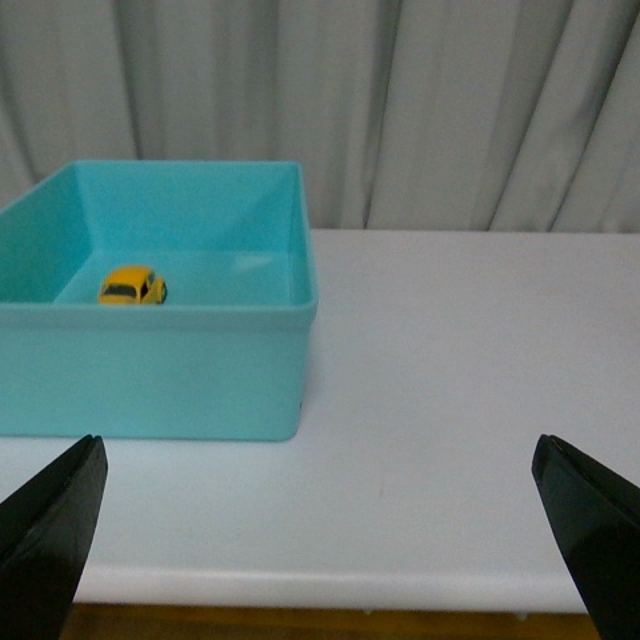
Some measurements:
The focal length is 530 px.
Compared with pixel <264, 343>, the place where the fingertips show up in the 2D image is lower.
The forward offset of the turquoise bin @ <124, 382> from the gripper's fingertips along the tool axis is 187 millimetres.
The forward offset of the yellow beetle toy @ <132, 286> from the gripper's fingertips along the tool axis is 351 millimetres.
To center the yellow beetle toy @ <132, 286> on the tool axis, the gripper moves 125 millimetres to the left and 135 millimetres down.
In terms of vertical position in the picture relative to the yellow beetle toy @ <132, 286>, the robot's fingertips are further down.
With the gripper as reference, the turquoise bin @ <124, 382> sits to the left.
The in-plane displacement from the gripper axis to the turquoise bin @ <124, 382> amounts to 93 millimetres to the left and 122 millimetres down.
